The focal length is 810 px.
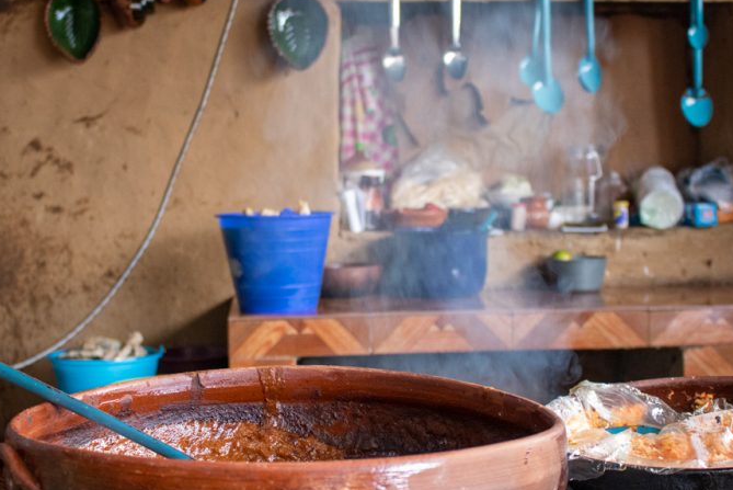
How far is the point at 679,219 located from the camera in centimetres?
451

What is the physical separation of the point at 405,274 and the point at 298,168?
789mm

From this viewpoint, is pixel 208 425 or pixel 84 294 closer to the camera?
pixel 208 425

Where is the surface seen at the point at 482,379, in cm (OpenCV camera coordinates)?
(60, 69, 414)

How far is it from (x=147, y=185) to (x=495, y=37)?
2276mm

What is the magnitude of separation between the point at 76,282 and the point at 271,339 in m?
1.29

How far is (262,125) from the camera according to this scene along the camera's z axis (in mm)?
4140

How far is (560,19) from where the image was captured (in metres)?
4.92

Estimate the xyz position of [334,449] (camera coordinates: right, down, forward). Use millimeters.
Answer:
(-51, 329, 1289)

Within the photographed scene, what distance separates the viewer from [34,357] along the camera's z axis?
147 inches

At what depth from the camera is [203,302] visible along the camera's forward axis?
414cm

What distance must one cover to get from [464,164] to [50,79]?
2.28m

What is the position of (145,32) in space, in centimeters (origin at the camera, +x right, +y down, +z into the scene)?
(-112, -108, 408)

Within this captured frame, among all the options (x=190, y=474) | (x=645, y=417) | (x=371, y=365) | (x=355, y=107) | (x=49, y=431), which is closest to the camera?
(x=190, y=474)

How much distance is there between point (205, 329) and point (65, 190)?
39.5 inches

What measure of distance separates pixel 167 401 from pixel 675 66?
4.57 metres

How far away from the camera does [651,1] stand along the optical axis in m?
4.40

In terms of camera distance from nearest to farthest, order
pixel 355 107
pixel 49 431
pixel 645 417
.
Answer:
1. pixel 49 431
2. pixel 645 417
3. pixel 355 107

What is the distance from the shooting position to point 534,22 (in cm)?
446

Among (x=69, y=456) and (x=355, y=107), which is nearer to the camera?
(x=69, y=456)

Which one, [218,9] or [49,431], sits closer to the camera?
[49,431]

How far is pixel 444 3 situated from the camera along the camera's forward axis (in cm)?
472

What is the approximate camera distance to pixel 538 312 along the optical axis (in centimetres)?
348
